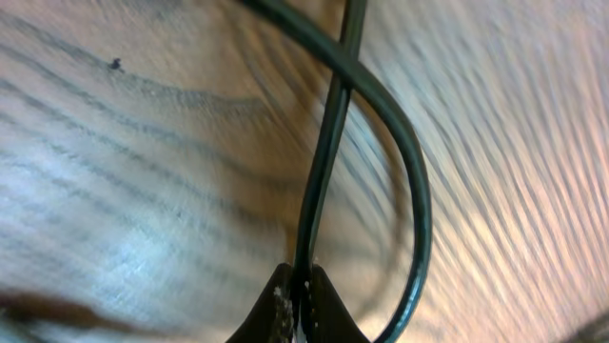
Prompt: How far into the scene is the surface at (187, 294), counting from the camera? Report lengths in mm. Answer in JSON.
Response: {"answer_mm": 103}

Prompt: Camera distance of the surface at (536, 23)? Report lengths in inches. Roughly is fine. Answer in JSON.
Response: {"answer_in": 3}

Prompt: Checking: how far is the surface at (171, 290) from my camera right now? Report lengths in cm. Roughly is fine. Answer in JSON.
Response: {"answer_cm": 10}

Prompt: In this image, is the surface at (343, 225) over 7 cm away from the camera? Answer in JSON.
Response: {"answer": true}

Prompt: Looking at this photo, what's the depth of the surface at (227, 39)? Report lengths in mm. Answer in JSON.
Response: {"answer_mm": 76}

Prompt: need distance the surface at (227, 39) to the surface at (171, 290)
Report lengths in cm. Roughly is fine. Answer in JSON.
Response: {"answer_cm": 8}

